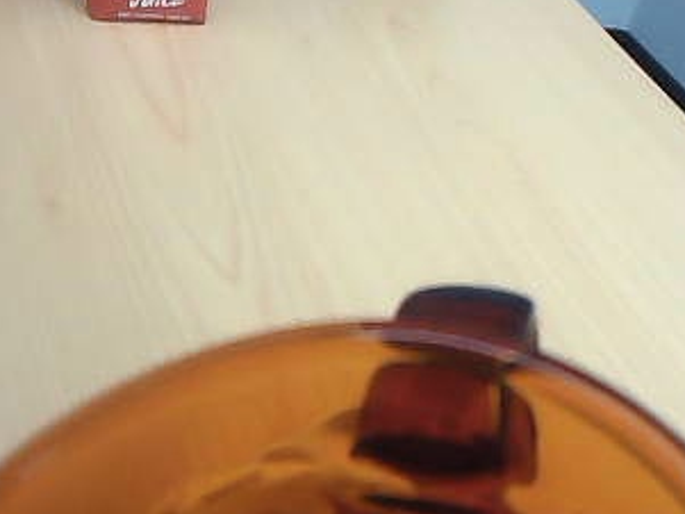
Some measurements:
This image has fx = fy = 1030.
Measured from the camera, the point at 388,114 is 0.654 metres away.
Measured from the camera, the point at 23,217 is 0.516 metres away.
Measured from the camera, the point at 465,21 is 0.783 metres away.
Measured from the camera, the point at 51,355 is 0.455 metres away.
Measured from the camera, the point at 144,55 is 0.645 metres away.
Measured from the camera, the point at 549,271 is 0.565 metres away.
